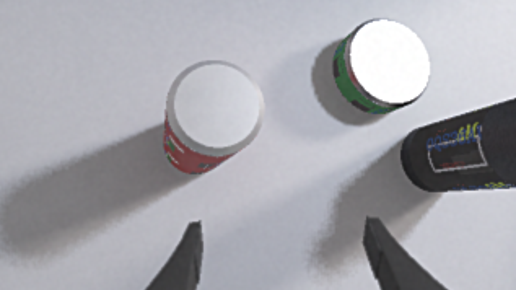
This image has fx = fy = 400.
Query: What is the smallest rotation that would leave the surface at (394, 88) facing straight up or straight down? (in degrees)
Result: 0°.
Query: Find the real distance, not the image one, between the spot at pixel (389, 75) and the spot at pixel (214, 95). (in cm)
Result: 20 cm.
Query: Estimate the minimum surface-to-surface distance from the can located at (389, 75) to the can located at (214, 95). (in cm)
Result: 11 cm.
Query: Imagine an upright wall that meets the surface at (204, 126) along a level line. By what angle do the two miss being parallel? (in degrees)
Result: 90°.
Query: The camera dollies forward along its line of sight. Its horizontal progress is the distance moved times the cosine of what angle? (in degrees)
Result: 74°.
